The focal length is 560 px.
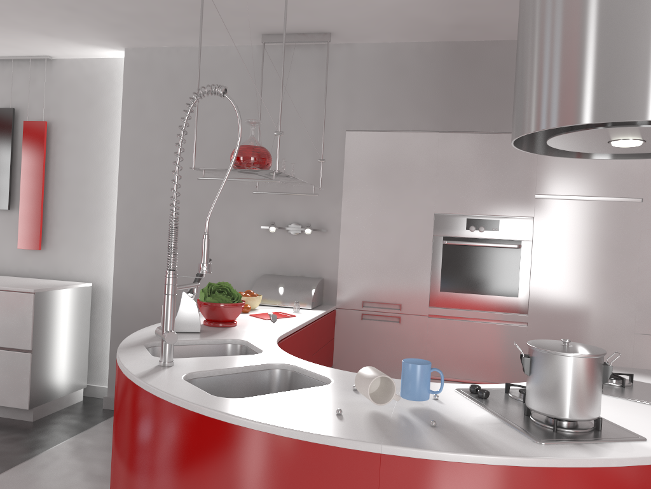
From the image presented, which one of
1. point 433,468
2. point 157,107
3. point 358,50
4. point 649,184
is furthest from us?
point 157,107

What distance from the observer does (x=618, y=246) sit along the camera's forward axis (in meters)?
3.34

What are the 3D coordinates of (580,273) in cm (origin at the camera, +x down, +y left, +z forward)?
(17, -153, 339)

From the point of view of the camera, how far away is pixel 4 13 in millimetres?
3505

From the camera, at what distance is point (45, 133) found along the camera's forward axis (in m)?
4.37

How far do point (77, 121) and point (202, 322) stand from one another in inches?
97.7

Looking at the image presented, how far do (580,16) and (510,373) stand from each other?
2.50 metres

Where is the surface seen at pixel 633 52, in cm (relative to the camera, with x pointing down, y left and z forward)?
(-46, -74, 136)

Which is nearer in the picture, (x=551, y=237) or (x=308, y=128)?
(x=551, y=237)

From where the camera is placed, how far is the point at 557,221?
3416 millimetres

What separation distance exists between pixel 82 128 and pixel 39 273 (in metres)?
1.19

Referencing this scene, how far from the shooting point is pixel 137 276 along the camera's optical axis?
13.2ft

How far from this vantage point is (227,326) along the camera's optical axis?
2640 mm

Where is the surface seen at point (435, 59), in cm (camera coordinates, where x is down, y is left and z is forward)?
(-117, -70, 357)

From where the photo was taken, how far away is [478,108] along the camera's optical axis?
352cm

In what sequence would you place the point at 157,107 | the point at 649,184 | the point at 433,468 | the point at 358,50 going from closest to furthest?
the point at 433,468 < the point at 649,184 < the point at 358,50 < the point at 157,107

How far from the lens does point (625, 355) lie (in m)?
3.34

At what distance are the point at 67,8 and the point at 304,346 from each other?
244 centimetres

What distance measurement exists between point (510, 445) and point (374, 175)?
8.34ft

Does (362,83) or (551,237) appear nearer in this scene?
(551,237)

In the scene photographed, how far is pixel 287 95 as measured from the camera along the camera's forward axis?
149 inches

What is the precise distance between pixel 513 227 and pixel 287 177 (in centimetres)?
149

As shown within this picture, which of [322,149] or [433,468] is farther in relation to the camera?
[322,149]
